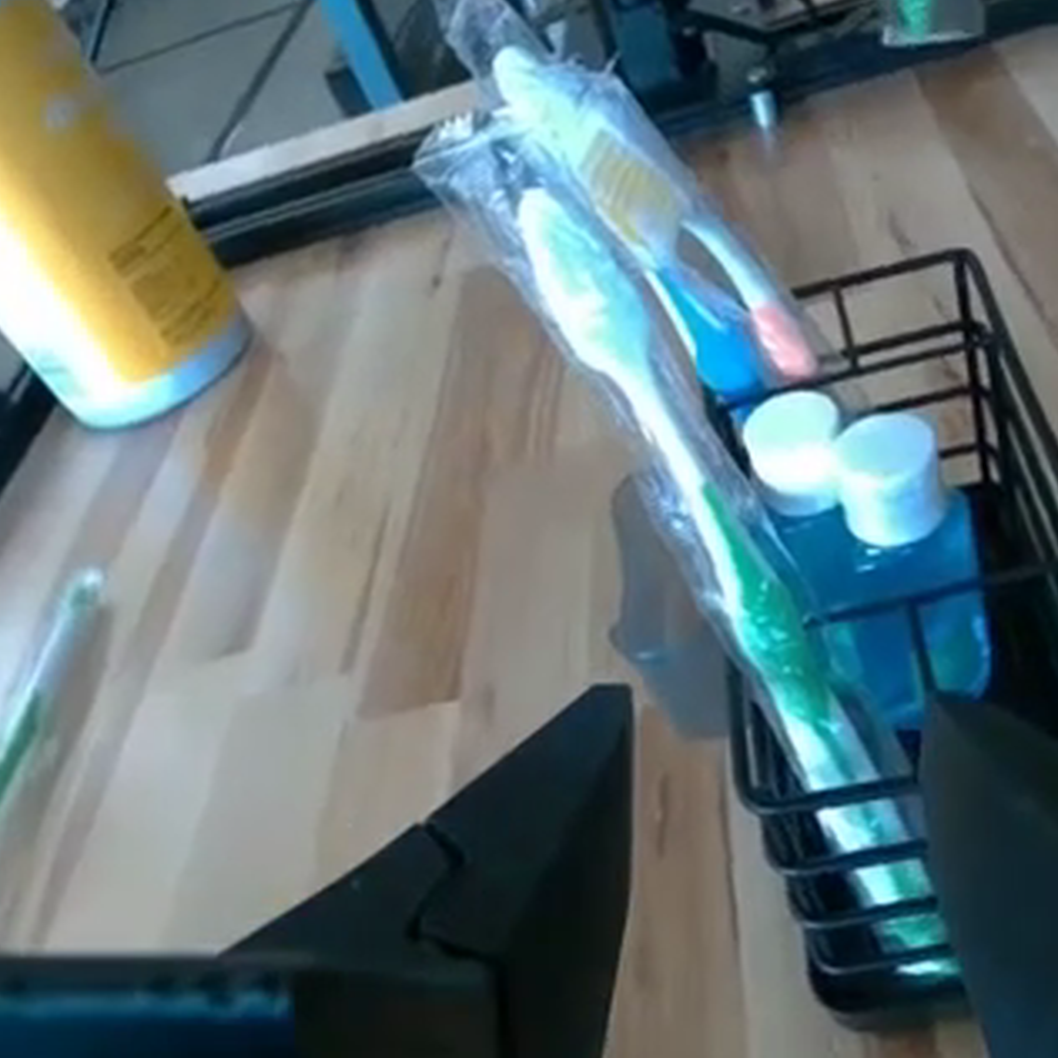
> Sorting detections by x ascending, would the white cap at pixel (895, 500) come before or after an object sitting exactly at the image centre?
after
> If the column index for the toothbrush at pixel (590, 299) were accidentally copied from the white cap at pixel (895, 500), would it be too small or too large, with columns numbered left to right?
too large
